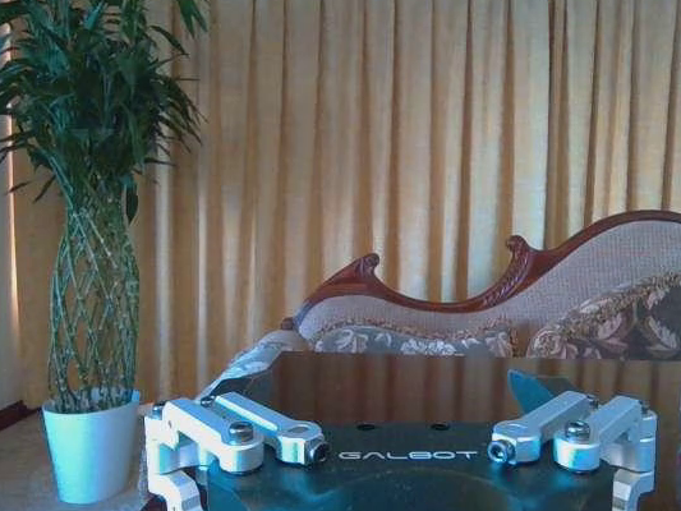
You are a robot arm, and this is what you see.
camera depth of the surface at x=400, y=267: 2.47m.
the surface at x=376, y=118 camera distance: 2.44m.
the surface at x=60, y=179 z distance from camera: 1.81m.
